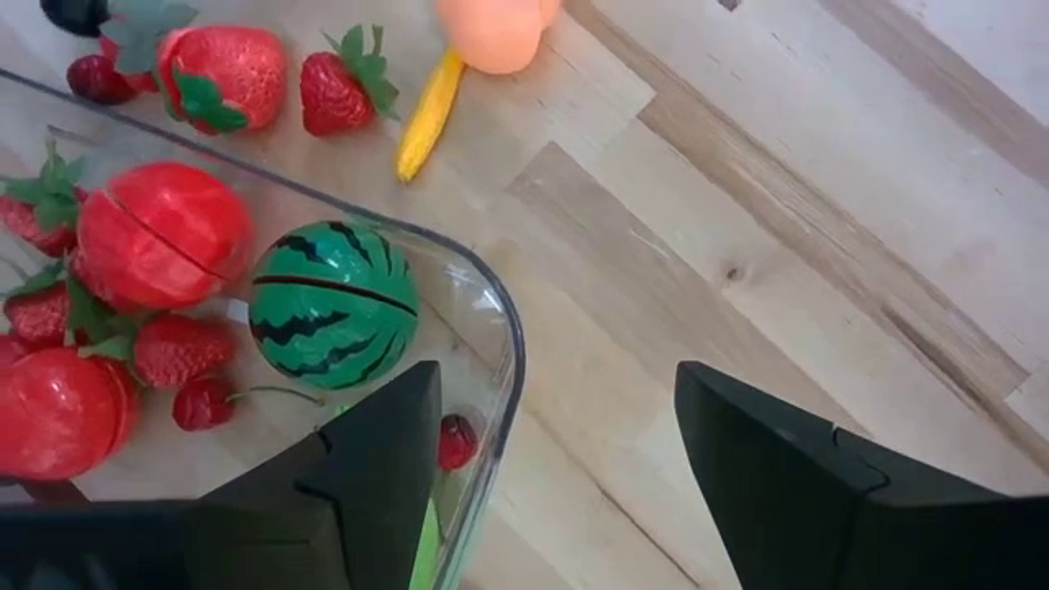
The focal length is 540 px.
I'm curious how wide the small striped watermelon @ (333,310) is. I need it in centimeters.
About 5.6 cm.
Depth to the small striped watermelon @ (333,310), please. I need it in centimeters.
About 17.8 cm.
